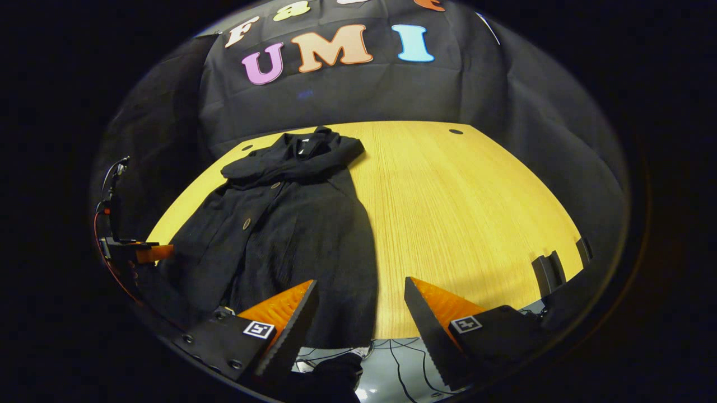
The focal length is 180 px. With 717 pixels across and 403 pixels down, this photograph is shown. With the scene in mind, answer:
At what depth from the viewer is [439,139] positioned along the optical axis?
0.49m

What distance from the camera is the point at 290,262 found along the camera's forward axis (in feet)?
0.75

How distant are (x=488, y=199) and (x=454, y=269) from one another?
0.18m

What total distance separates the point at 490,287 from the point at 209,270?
406mm

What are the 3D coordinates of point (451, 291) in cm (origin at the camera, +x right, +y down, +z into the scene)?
(11.0, 9.3, 17.4)

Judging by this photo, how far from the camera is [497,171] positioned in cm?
33.0

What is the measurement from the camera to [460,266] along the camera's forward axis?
7.66 inches

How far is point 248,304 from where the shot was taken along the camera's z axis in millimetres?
184

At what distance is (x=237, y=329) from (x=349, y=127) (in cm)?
74.2

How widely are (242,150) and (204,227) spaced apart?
0.55 metres

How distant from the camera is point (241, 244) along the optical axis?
0.834ft

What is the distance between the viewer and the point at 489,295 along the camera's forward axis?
0.16 metres

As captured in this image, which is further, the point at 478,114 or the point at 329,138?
the point at 478,114

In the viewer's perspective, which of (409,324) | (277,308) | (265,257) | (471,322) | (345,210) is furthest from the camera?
(345,210)

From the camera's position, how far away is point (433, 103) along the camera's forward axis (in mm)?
608

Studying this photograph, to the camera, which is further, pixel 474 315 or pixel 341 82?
pixel 341 82

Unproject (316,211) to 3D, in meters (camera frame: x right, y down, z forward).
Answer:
(-0.061, -0.015, 0.291)

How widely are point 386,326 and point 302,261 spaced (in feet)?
0.45

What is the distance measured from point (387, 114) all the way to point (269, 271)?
83.3cm

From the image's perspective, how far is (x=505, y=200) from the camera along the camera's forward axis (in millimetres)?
263

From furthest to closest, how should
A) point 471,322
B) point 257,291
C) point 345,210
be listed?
point 345,210, point 257,291, point 471,322

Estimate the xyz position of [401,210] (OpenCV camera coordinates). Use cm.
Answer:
(7.3, -1.5, 27.9)

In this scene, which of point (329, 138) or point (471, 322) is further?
point (329, 138)
